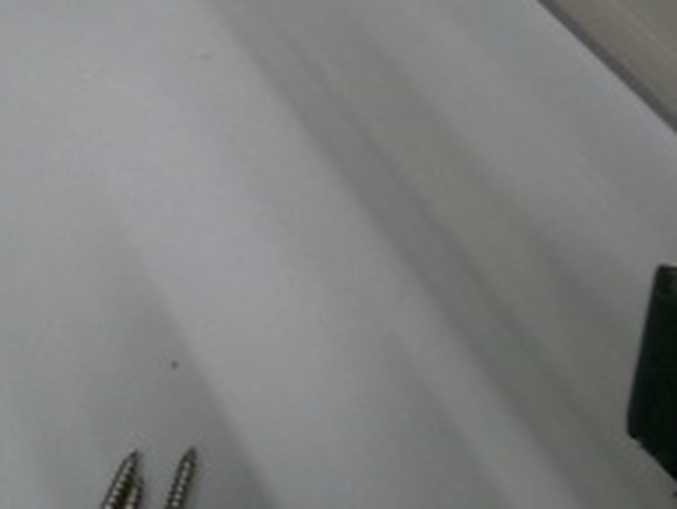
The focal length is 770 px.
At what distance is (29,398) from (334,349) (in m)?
0.058

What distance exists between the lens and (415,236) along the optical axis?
15.6cm

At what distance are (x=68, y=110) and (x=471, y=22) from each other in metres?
0.095

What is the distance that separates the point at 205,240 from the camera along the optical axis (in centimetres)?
15.3

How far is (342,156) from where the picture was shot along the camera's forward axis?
0.164m

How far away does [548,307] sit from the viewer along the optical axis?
0.150 meters

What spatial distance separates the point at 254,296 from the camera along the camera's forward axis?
5.84 inches

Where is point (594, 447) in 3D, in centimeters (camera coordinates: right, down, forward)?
(4.3, 3.3, 13.9)

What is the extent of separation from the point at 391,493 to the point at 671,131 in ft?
0.315

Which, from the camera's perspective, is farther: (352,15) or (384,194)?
(352,15)

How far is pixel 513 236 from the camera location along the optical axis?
157mm

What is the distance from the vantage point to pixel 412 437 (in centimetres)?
13.8

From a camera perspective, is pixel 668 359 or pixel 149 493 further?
pixel 149 493

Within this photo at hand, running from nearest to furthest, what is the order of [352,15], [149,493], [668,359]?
[668,359] < [149,493] < [352,15]

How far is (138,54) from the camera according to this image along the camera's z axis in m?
0.174

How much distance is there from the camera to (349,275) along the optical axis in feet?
0.496

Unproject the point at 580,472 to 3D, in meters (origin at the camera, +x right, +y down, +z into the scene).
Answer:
(0.040, 0.037, 0.137)

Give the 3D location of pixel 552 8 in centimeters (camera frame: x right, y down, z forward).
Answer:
(4.9, -5.7, 18.3)

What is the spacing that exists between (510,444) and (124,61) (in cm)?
11.6

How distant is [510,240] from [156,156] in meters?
0.075

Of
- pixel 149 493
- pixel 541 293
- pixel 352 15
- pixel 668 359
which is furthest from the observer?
pixel 352 15

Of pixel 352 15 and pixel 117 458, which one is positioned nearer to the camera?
pixel 117 458

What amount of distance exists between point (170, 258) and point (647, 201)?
96mm
